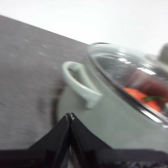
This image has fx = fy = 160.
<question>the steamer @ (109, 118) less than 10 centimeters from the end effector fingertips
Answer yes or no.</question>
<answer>Yes</answer>
